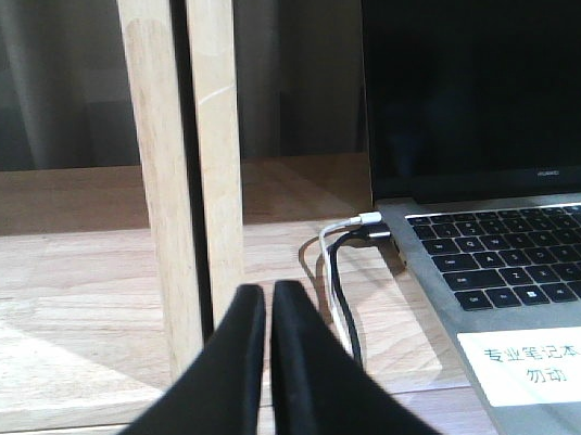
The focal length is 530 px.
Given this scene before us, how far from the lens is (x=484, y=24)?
43.4 centimetres

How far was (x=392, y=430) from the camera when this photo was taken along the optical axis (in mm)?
67

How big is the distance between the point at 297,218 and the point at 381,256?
0.083 metres

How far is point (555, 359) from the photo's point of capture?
306 millimetres

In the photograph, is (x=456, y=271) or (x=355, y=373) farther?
(x=456, y=271)

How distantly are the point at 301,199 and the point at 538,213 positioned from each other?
19.1cm

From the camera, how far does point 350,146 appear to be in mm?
653

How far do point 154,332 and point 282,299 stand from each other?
24.7cm

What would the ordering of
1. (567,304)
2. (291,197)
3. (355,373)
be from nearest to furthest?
1. (355,373)
2. (567,304)
3. (291,197)

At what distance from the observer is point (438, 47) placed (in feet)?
1.429

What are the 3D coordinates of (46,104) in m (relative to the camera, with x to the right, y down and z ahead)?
(-0.277, -0.128, 0.596)

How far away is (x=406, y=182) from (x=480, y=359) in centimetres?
18.2

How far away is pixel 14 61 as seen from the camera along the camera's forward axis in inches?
22.36

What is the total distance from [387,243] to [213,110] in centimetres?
23.7

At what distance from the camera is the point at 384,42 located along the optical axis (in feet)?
1.418

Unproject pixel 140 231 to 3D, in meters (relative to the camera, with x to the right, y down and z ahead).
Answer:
(-0.121, 0.012, 0.432)

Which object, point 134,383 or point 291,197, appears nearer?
point 134,383

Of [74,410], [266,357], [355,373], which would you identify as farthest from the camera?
[74,410]

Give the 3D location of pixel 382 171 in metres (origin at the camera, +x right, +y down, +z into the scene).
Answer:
(0.077, -0.038, 0.449)

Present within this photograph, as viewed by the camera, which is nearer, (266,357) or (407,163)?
(266,357)

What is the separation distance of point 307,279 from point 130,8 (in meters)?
0.237

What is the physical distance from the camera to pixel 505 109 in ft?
1.484

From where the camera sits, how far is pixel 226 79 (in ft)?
0.701
